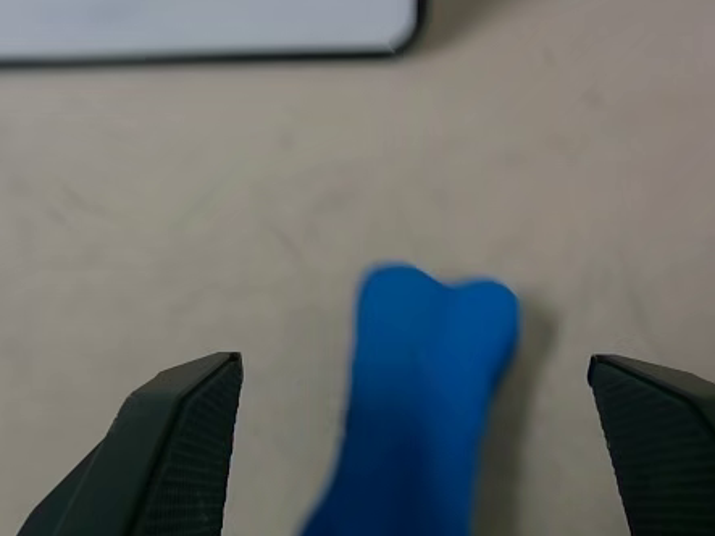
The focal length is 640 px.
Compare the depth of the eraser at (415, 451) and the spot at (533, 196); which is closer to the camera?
The eraser at (415, 451)
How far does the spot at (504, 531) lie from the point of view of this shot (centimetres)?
Approx. 12.3 centimetres
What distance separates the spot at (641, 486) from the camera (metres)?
Approx. 0.088 metres
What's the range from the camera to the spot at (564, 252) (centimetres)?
Approx. 15.9 centimetres
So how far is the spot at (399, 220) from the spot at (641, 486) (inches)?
Approx. 3.8 inches
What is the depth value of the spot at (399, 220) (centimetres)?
Approx. 17.0 centimetres
